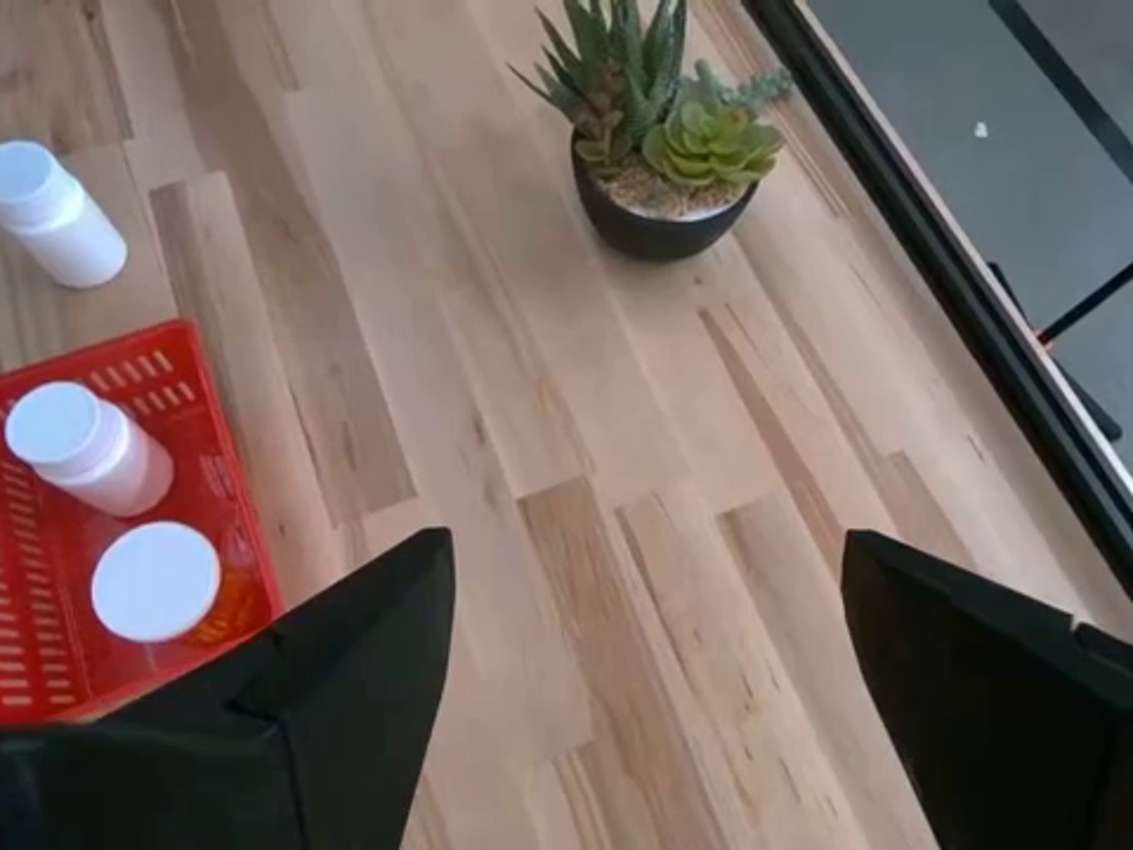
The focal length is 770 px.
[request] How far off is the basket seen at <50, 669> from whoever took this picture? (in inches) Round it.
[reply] 13 in, roughly.
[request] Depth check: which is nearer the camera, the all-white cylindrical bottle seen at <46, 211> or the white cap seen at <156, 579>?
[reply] The white cap is nearer.
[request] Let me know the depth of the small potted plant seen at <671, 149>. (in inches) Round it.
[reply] 15 in or so.
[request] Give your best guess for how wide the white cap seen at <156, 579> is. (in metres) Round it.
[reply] 0.05 m, roughly.
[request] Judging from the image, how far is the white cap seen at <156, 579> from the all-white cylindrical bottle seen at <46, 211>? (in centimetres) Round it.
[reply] 20 cm or so.
